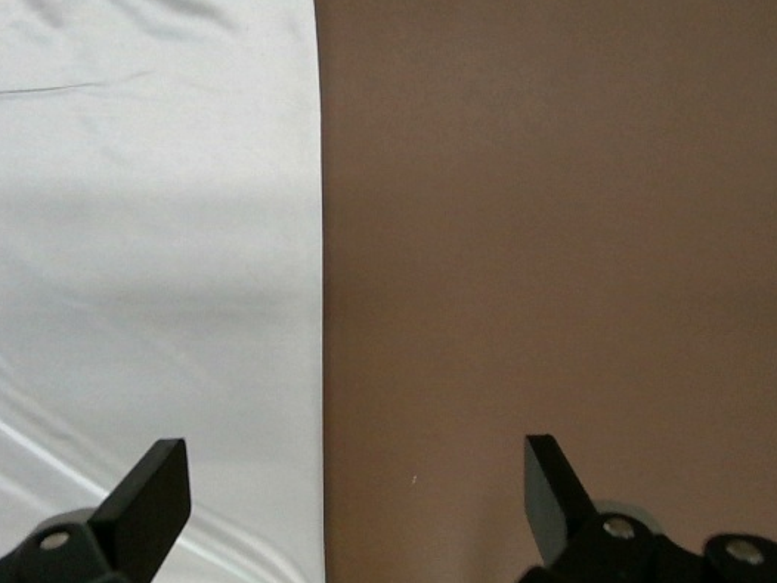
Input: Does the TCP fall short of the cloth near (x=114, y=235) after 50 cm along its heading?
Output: Nope
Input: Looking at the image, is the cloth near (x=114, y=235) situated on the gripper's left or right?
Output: left
